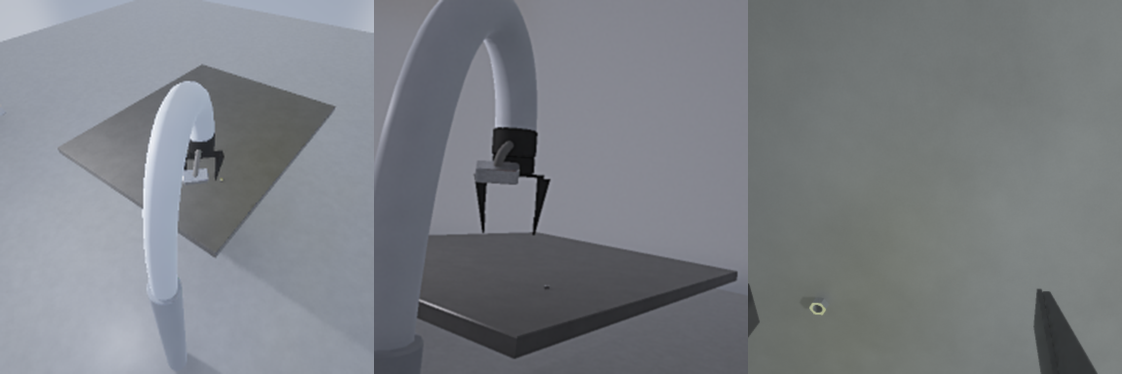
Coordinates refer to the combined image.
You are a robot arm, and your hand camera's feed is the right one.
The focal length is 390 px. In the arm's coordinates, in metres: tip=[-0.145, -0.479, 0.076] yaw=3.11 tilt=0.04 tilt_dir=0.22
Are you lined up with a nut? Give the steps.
Nut: pixel (818, 309)
Going straight down, the gripper lands at: (946, 168)
Gap right in the image ≈ -0.087 m
Gap up in the image ≈ -0.102 m
Image right, in the arm's axes = (cos(yaw), sin(yaw)) = (cos(3.11), sin(3.11)) = (-1.000, 0.032)
Image up, in the arm's axes = (-sin(yaw), cos(yaw)) = (-0.032, -1.000)
Move = gap right × image right + gap up × image up = -0.087 × (-1.000, 0.032) + (-0.102) × (-0.032, -1.000) = (0.090, 0.099) m
Goal = tip + move = (-0.145, -0.479) + (0.090, 0.099) = (-0.055, -0.380) m
Length of the move = √(0.090² + 0.099²) = 0.134 m
Lined up (within 0.02 m)? 0.134 ≥ 0.02, so no
